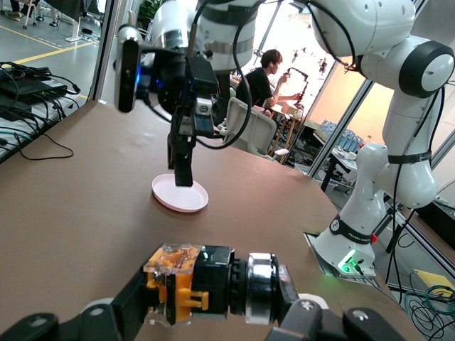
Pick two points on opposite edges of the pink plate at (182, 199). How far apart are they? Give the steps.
Actual span ≈ 18.5 cm
Edge pixels: (152, 185), (207, 203)
Apparent span = √((207 − 152)² + (203 − 185)²) = 58 px
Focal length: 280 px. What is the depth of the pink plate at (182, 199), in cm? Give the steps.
Distance = focal length × actual span ÷ apparent span = 280 × 18.5 ÷ 58 = 89.3 cm
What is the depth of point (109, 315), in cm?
10.9
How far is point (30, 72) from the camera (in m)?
1.057
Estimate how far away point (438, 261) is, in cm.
151.3
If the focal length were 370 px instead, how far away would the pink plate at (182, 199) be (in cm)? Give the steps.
Distance = focal length × actual span ÷ apparent span = 370 × 18.5 ÷ 58 = 118.0 cm
